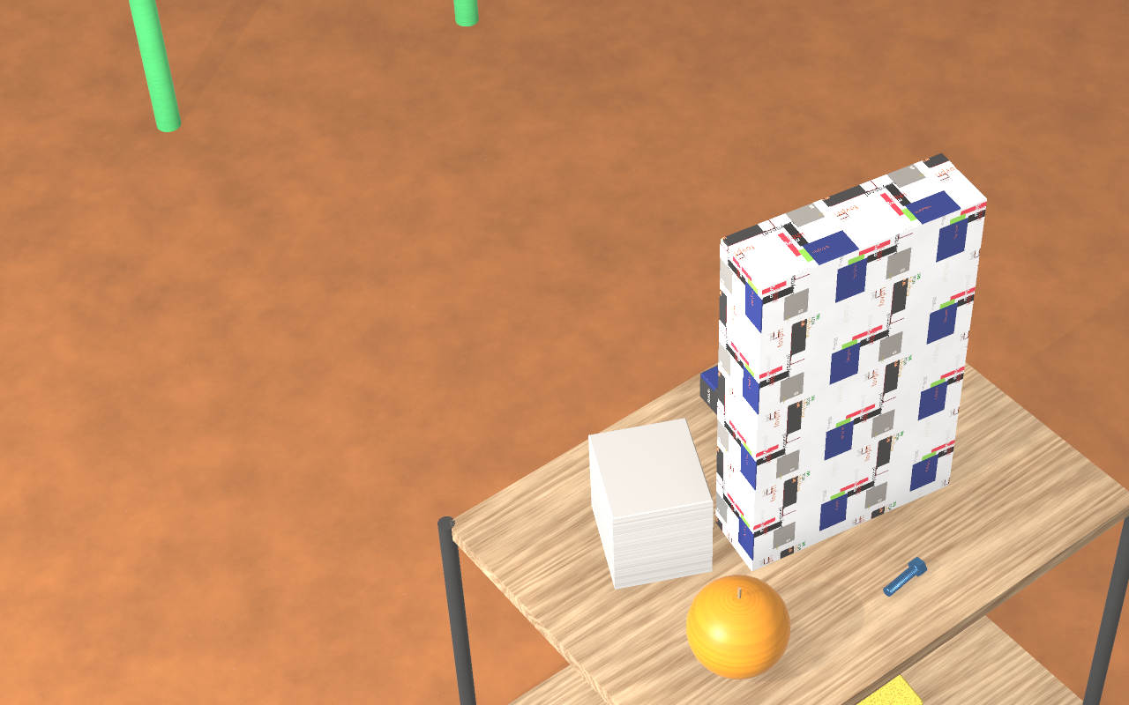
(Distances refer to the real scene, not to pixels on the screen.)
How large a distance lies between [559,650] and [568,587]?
52mm

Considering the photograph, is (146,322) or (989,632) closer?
(989,632)

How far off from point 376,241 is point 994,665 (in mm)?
824

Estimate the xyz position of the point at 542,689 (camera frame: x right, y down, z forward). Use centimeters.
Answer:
(-2.0, 29.6, 192.5)

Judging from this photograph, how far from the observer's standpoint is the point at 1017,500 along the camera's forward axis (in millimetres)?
1694

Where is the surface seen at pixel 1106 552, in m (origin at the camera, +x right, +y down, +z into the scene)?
(0.500, 0.184, 2.025)

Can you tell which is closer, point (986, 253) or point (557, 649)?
point (557, 649)

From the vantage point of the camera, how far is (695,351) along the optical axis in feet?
7.297

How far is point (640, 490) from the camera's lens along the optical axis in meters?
1.606

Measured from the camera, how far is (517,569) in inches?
65.57

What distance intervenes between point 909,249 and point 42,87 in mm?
1387

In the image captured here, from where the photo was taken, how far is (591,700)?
1.915m

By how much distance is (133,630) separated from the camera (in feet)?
6.579

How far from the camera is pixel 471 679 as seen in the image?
1842 mm

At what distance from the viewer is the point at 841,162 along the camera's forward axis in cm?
241.6

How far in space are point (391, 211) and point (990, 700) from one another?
87.1cm

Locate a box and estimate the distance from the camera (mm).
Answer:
(843, 357), 1533 mm
